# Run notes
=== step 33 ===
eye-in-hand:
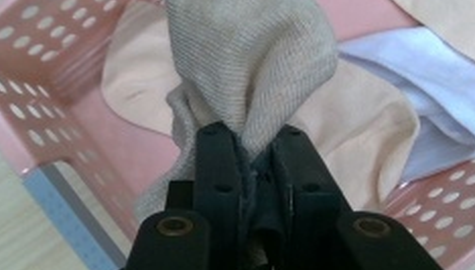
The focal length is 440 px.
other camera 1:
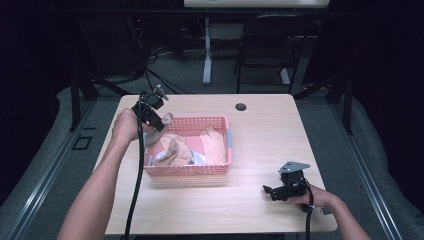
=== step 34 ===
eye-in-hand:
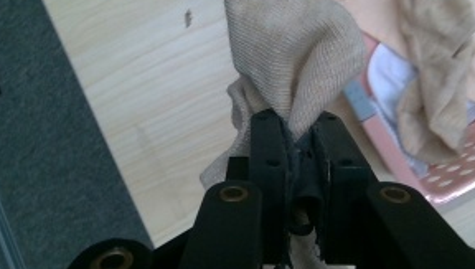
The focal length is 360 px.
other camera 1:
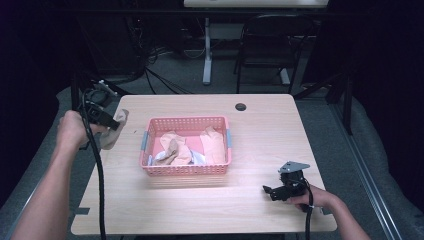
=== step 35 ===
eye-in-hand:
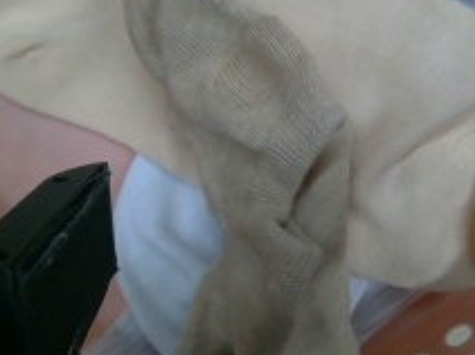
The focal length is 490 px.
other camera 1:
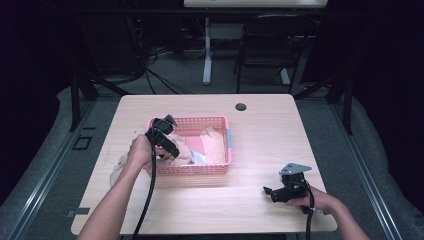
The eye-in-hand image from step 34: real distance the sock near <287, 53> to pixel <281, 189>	3.8 cm
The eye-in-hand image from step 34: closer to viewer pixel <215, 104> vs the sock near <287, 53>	The sock near <287, 53>
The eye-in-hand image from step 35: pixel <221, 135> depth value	12.6 cm
